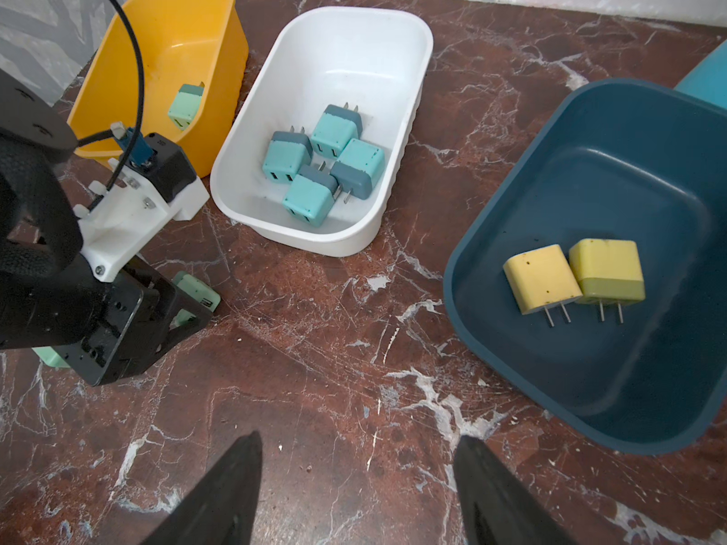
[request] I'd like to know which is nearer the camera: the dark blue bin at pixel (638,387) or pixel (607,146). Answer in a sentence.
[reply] In the depth comparison of the dark blue bin at pixel (638,387) and pixel (607,146), the closer one is the dark blue bin at pixel (638,387).
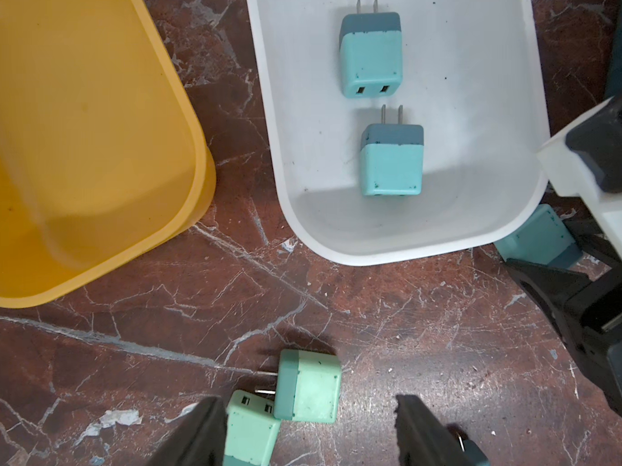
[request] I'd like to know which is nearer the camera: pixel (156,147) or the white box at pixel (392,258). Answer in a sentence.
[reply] In the depth comparison of pixel (156,147) and the white box at pixel (392,258), the closer one is the white box at pixel (392,258).
